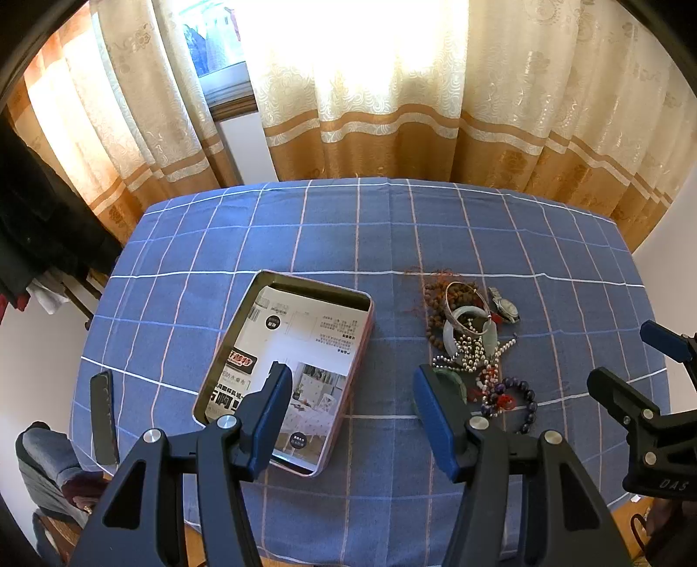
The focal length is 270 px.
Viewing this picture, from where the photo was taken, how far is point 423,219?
39.8 cm

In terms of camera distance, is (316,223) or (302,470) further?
(316,223)

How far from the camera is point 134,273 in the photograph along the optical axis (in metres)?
0.40

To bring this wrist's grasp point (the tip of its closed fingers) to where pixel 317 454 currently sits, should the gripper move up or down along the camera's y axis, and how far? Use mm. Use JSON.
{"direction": "down", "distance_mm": 128}

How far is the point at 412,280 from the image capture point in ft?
1.14

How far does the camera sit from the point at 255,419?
7.7cm

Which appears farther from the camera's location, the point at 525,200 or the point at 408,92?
the point at 408,92

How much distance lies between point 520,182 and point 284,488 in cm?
95.0

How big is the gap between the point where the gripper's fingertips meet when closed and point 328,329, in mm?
192

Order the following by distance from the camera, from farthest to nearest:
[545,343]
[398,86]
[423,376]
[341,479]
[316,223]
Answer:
[398,86]
[316,223]
[545,343]
[341,479]
[423,376]

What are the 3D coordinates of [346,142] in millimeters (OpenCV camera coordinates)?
(-12, -439, 655)

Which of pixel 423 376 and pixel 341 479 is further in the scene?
pixel 341 479

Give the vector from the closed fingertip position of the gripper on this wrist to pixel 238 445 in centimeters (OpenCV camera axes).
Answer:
(-3.5, 1.1, -6.1)

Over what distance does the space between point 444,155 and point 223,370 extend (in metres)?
0.78

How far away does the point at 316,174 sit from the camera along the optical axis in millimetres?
825

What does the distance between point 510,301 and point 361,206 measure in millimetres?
271

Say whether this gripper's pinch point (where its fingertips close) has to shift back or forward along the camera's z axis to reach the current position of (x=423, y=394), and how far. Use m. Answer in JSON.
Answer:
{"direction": "back", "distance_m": 0.029}

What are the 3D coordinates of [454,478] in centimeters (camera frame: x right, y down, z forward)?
(3.0, 5.3, 6.2)

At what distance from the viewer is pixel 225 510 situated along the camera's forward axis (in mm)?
43

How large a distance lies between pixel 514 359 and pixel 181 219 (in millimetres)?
624

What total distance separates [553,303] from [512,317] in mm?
97

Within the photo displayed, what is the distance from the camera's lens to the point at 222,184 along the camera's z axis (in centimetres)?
79.4

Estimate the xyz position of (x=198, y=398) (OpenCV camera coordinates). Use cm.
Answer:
(-16.7, 10.8, 24.5)

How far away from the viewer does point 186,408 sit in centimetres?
27.7

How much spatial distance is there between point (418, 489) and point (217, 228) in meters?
0.49

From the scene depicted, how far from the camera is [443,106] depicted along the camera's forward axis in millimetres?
543

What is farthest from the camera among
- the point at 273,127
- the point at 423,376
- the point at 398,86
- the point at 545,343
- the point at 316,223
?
the point at 273,127
